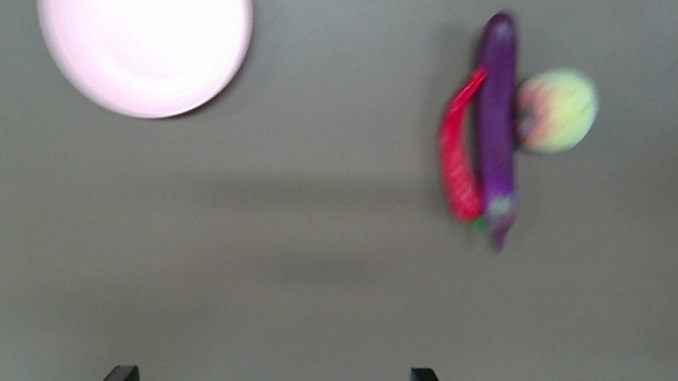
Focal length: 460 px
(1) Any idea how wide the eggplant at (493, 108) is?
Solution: Probably around 0.038 m.
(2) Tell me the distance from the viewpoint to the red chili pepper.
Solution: It's about 0.487 m away.
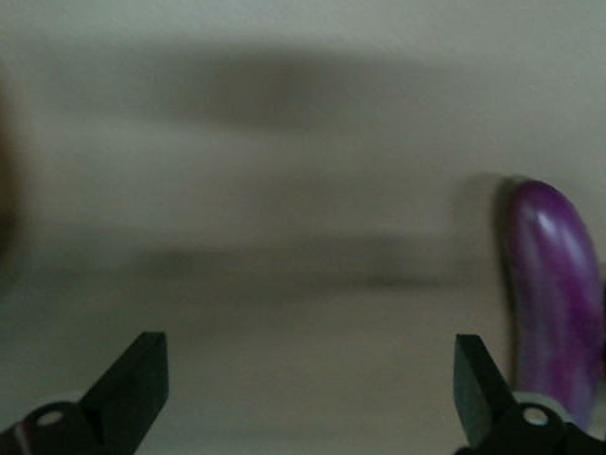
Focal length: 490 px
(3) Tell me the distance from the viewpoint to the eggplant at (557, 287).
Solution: It's about 0.216 m away.
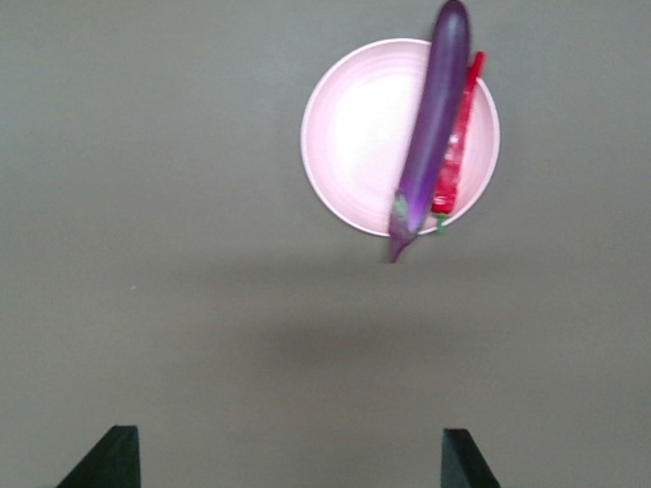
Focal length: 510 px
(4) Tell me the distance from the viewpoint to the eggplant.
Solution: It's about 0.476 m away.
